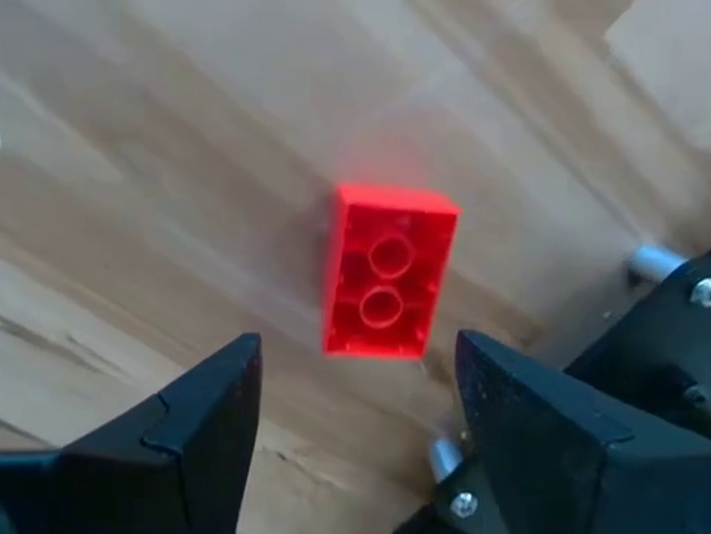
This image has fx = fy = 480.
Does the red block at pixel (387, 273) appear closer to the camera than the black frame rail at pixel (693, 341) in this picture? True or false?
true

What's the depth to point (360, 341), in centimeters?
14.5 cm

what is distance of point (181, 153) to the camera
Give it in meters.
0.139 m

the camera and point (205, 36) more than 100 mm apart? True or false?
true

